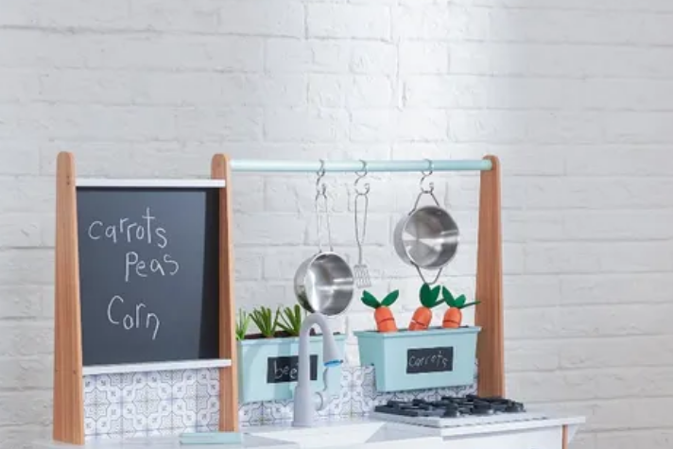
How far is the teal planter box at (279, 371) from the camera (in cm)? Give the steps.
Opposite edges: (238, 360), (344, 354)
Physical size: about 26.0 cm
Size in pixels = sqrt((344 - 238)^2 + (360 - 354)^2) = 106 px
Focal length: about 1680 px
Depth = focal length * physical size / size in pixels = 1680 * 26.0 / 106 = 412.1 cm
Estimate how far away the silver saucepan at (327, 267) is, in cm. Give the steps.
Opposite edges: (325, 169), (298, 302)
Physical size: about 34.5 cm
Size in pixels = sqrt((325 - 298)^2 + (302 - 169)^2) = 136 px
Depth = focal length * physical size / size in pixels = 1680 * 34.5 / 136 = 426.2 cm
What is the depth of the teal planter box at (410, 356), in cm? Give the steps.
Opposite edges: (359, 361), (475, 355)
Physical size: about 29.8 cm
Size in pixels = sqrt((475 - 359)^2 + (361 - 355)^2) = 116 px
Depth = focal length * physical size / size in pixels = 1680 * 29.8 / 116 = 431.6 cm
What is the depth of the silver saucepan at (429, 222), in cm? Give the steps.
Opposite edges: (430, 162), (423, 281)
Physical size: about 31.4 cm
Size in pixels = sqrt((430 - 423)^2 + (281 - 162)^2) = 119 px
Depth = focal length * physical size / size in pixels = 1680 * 31.4 / 119 = 443.3 cm
